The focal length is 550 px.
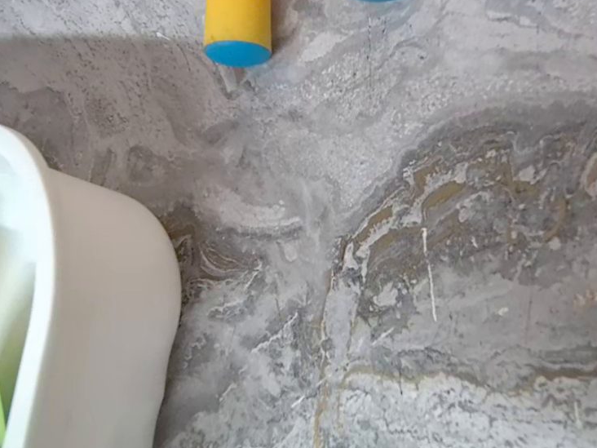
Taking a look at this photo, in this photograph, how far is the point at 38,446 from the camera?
0.155 meters

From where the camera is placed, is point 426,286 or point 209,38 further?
point 209,38

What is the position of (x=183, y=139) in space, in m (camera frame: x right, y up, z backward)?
(-0.048, 0.034, -0.236)

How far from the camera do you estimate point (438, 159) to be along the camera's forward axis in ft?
0.565

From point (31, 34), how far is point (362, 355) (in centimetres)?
25.1

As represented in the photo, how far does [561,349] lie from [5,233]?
0.879ft

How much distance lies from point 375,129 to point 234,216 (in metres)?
0.065

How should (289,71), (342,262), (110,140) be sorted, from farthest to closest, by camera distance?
1. (110,140)
2. (289,71)
3. (342,262)

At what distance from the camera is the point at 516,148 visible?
0.521 feet

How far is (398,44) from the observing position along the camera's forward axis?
0.185 metres

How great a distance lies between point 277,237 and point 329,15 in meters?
0.080

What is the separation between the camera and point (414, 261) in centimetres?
17.2

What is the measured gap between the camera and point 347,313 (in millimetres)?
183

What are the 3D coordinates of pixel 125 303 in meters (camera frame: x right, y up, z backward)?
(-0.054, -0.023, -0.181)

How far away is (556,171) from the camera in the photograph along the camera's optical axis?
15.2 centimetres

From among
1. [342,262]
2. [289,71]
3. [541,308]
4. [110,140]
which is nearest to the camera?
[541,308]

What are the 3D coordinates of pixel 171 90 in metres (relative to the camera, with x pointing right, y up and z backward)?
(-0.054, 0.055, -0.244)

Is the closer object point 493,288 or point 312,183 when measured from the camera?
point 493,288

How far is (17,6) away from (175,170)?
16.6 centimetres

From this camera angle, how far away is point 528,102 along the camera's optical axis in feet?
0.520

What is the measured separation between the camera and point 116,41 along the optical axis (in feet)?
0.883

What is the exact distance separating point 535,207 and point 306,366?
9.0cm

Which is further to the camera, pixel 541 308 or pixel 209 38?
pixel 209 38
